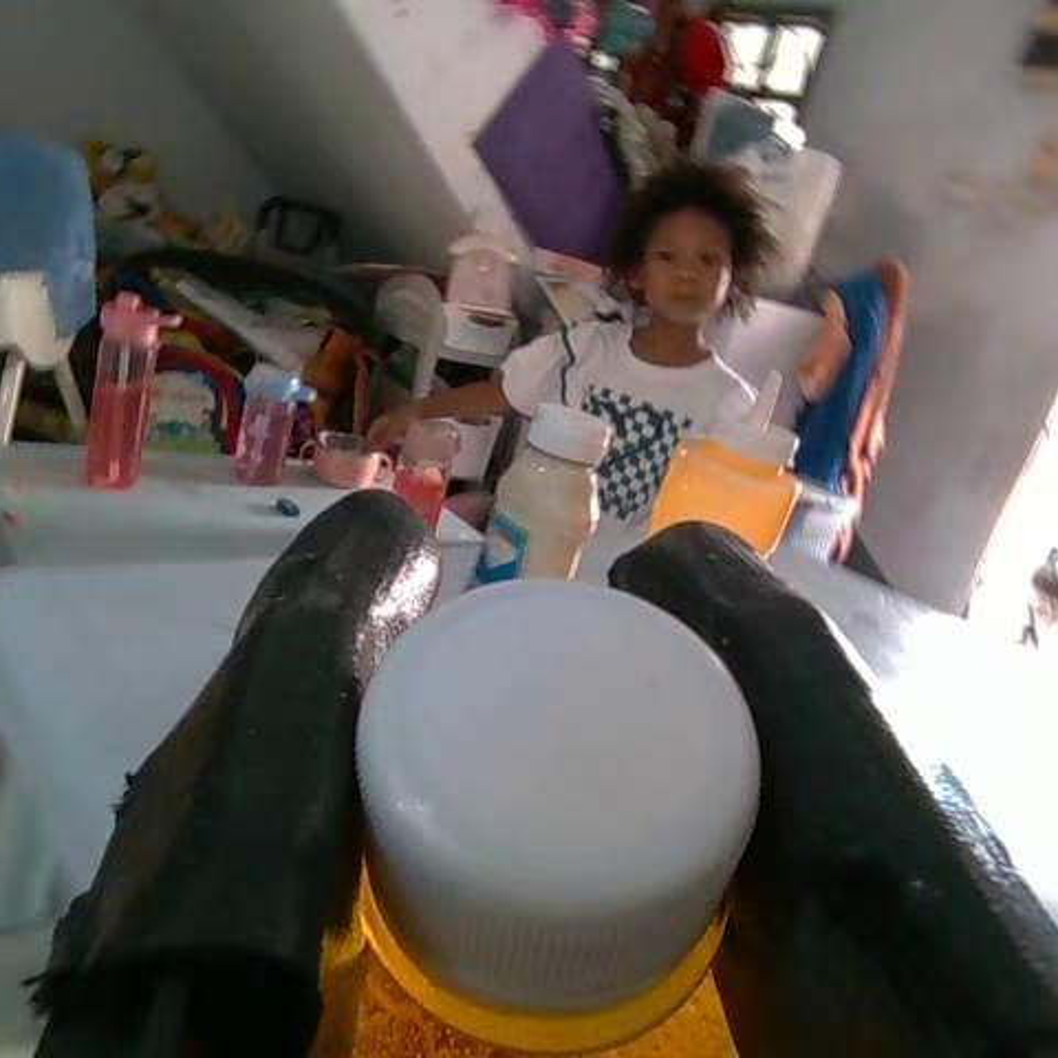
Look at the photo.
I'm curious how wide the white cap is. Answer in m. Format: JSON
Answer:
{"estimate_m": 0.03}
